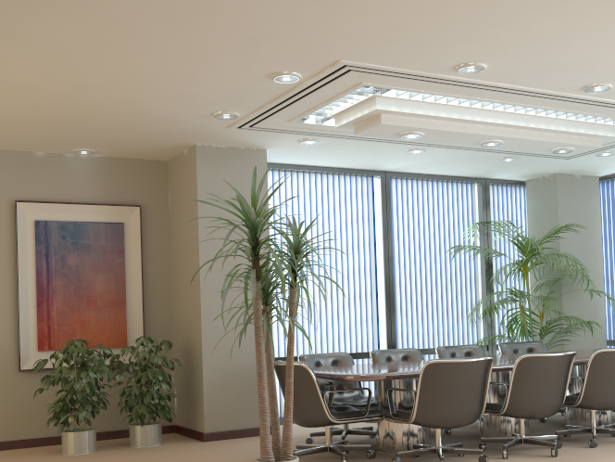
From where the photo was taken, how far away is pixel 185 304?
8775 millimetres

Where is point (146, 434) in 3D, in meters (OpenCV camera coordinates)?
(-1.59, 2.01, 8.04)

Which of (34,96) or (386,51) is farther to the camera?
(34,96)

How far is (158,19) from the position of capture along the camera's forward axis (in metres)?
5.13

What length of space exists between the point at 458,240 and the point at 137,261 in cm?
433

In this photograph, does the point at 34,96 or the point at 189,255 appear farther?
the point at 189,255

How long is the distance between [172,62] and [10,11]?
49.4 inches

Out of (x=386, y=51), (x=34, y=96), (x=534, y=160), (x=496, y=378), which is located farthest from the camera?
(x=534, y=160)

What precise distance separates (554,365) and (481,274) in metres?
4.57

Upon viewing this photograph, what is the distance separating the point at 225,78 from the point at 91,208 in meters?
3.16

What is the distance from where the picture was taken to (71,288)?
28.5 ft

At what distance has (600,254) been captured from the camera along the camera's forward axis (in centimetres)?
1106

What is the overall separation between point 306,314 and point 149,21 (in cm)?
520

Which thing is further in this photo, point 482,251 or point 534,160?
point 482,251

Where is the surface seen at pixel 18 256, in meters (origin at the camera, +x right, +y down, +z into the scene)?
(-2.93, 0.27, 8.45)

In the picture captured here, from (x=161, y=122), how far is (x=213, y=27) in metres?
2.50

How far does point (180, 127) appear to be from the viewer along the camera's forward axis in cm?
785

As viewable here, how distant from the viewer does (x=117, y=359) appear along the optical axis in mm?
8313

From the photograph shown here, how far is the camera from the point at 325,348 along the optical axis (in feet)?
32.2

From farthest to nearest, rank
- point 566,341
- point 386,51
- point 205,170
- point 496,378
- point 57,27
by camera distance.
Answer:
point 566,341 → point 205,170 → point 496,378 → point 386,51 → point 57,27

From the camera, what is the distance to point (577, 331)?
35.2 ft

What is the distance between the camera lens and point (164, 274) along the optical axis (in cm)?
919

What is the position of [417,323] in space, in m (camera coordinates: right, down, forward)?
(1.43, 1.20, 10.52)
